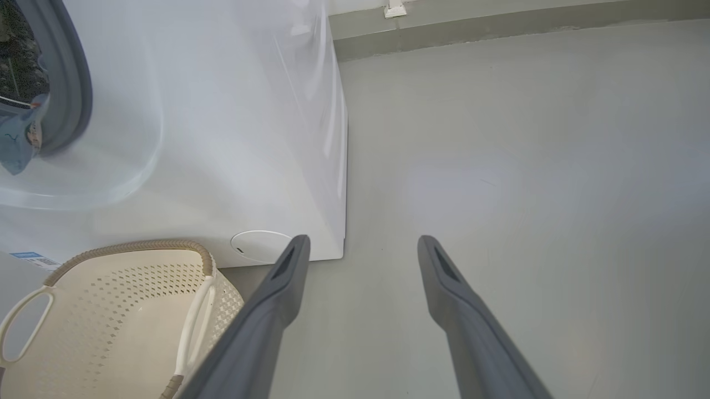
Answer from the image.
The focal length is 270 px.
i need the depth for point (121, 228)
(in inches) Use a full sentence.
Point (121, 228) appears at a camera distance of 14.0 inches.
closest to cam between point (130, 218) and point (361, 51)? Use a full sentence.
Of point (130, 218) and point (361, 51), the shallower in depth is point (130, 218).
Estimate the camera's range to point (100, 297). (in inches) Use a full sentence.
The depth at point (100, 297) is 16.3 inches.
